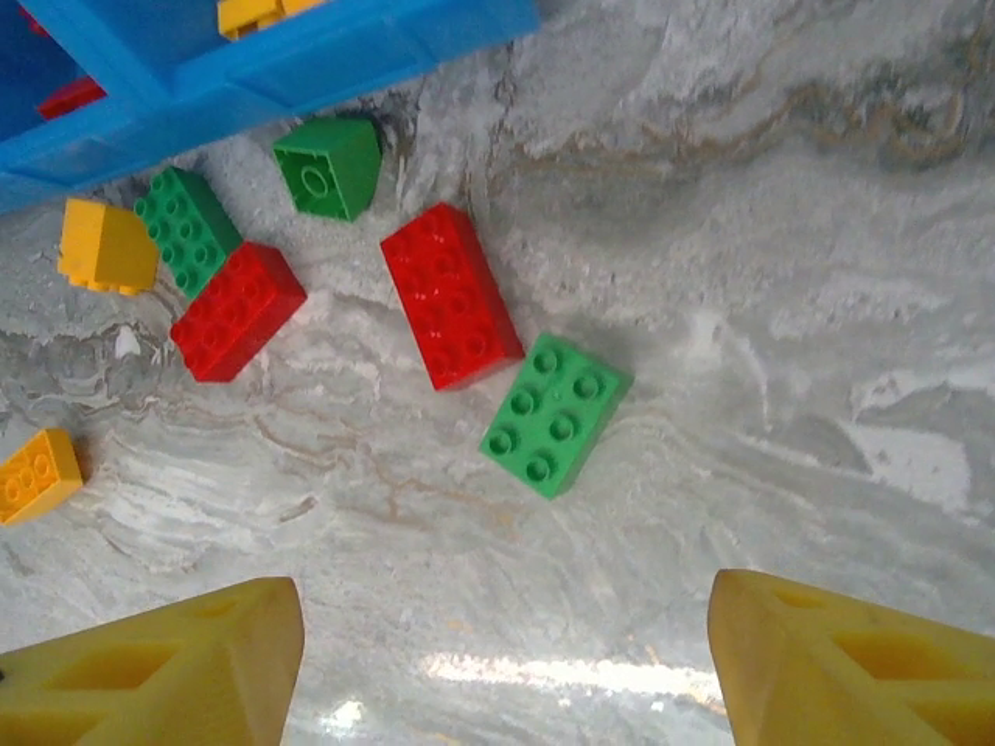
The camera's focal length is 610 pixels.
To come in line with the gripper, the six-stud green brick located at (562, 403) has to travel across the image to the left.
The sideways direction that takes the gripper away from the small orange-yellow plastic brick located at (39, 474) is right.
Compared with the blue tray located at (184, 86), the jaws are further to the right in the image.
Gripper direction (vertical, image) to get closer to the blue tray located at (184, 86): up.
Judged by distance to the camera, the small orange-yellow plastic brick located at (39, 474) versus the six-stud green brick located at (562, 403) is farther.
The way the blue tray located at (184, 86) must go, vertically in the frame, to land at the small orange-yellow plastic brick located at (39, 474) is down.
